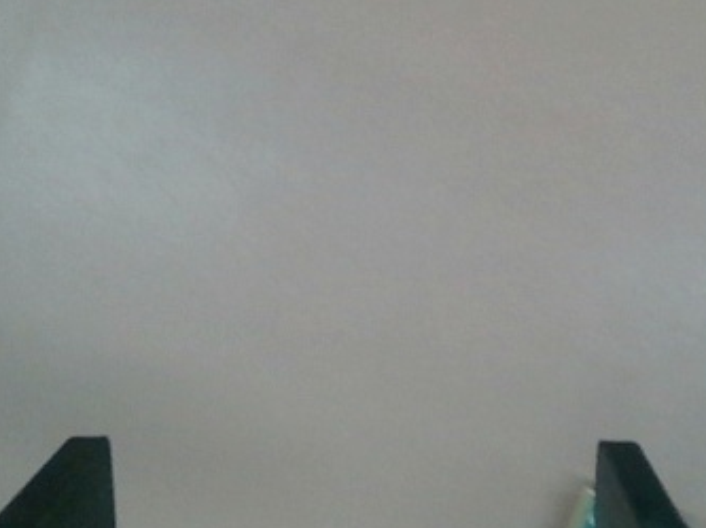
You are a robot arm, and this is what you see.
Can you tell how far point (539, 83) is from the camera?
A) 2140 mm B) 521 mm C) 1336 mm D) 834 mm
B)

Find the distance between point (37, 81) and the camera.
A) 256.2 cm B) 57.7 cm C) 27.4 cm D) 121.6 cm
B)

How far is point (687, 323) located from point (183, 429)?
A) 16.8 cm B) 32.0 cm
B)

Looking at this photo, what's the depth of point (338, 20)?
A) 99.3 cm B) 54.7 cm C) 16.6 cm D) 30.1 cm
B)

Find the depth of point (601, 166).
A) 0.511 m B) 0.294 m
A)

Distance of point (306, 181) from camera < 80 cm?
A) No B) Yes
B)

